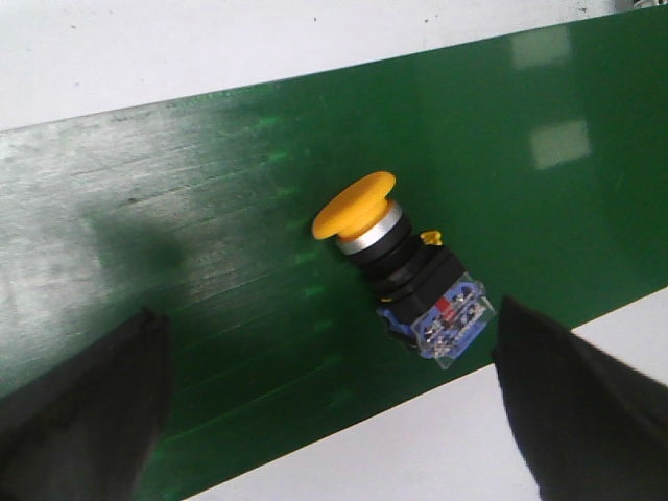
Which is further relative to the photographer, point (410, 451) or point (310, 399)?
point (410, 451)

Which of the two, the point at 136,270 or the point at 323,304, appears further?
the point at 323,304

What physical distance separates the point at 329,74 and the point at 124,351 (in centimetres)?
15.3

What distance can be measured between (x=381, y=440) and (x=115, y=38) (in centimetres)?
24.6

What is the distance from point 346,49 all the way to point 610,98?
14.1 centimetres

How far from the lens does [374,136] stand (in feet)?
0.72

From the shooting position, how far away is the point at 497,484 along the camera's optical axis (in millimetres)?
304

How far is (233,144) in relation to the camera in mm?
200

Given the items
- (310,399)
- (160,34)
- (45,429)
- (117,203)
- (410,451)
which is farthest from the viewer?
(410,451)

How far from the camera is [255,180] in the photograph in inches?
7.95

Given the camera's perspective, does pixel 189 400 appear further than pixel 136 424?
Yes

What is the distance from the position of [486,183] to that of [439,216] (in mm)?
29

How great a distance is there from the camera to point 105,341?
95mm

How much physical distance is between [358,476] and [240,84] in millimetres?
215

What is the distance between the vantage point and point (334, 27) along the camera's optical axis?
29.0cm

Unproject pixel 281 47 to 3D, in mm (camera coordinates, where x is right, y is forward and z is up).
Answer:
(-29, 279, 98)

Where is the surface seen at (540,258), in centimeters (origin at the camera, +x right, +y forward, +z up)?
(9.8, 24.8, -1.4)

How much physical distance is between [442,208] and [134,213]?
0.419 feet

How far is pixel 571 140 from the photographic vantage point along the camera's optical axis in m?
0.26

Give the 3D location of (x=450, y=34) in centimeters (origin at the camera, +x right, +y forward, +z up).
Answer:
(7.0, 31.4, 11.8)

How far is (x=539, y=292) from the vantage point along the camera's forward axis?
0.812 feet

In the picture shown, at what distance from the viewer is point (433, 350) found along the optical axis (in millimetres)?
187

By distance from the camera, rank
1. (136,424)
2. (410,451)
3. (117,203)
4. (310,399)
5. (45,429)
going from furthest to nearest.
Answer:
(410,451) > (310,399) > (117,203) > (136,424) > (45,429)
